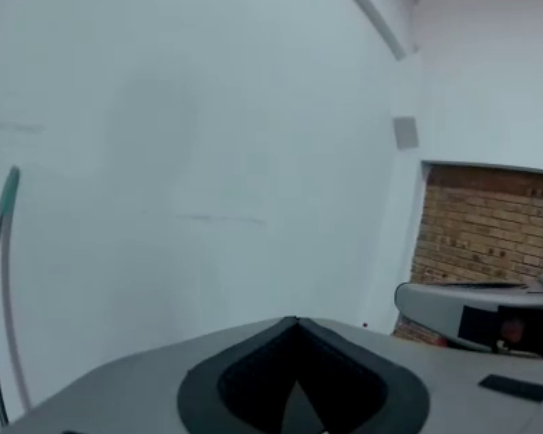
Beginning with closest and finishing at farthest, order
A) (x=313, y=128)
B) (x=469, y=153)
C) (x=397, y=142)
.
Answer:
1. (x=313, y=128)
2. (x=469, y=153)
3. (x=397, y=142)

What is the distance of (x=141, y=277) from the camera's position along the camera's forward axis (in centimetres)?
48.7

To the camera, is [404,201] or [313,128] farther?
[404,201]

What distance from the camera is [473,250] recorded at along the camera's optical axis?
0.959 m

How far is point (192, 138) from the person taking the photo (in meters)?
0.508

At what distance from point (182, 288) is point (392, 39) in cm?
168.3

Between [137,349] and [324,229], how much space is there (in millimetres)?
795

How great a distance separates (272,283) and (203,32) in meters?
0.825

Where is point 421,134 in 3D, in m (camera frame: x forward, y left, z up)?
(1.125, -0.982, 0.558)

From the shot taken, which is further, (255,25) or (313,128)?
(313,128)

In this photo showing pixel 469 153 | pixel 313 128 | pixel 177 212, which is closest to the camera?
pixel 177 212

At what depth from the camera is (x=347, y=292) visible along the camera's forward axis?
109.4 centimetres

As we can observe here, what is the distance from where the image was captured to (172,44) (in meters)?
0.423

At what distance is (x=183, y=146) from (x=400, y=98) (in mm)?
1328

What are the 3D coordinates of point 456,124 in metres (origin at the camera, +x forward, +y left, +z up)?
(0.940, -1.137, 0.585)

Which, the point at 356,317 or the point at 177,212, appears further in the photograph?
the point at 356,317

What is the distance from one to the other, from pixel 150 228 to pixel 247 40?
60.6 centimetres

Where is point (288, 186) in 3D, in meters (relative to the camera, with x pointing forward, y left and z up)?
(0.720, -0.059, 0.106)

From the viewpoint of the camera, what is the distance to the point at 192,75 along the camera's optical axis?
471 millimetres

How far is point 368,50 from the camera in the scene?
87.3 centimetres

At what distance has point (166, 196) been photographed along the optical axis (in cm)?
49.8

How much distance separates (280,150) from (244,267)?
1.320ft

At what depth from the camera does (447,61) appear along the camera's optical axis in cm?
93.1
